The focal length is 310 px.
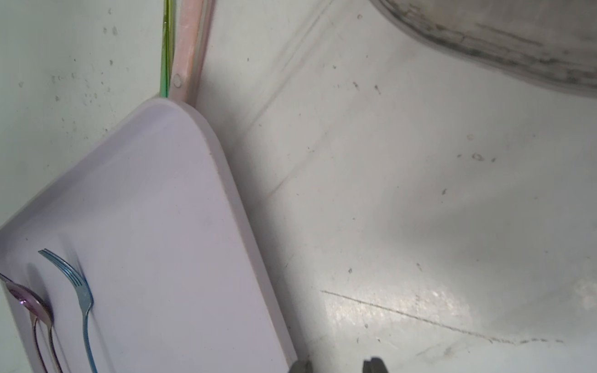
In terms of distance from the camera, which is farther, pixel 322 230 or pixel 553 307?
pixel 322 230

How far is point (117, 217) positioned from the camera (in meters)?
0.232

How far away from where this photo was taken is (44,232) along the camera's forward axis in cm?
31.0

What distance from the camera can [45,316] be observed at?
0.333 meters

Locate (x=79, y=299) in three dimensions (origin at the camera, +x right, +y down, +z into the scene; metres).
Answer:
(-0.183, 0.091, 0.286)

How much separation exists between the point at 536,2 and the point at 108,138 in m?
0.215

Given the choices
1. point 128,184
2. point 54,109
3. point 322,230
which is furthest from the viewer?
point 54,109

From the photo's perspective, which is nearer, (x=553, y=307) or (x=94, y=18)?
(x=553, y=307)

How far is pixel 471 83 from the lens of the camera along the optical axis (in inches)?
3.99

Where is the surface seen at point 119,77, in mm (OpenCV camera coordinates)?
(-110, -64, 216)

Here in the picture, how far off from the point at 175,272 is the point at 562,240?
204mm

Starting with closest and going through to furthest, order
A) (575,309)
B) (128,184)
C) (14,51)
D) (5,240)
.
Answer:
(575,309) → (128,184) → (14,51) → (5,240)

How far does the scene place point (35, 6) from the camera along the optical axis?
26.4 centimetres

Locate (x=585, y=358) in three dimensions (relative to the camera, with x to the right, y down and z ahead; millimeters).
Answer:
(100, 56, 91)

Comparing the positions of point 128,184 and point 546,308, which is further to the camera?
point 128,184

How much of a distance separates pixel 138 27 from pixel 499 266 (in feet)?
0.732

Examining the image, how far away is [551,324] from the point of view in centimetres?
9.6

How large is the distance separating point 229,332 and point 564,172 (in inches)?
7.06

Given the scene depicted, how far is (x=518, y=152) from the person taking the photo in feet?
0.314

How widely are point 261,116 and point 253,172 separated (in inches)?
1.03

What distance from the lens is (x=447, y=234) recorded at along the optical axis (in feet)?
0.368

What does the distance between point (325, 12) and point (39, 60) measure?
0.256 metres

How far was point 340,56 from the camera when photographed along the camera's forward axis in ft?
0.415
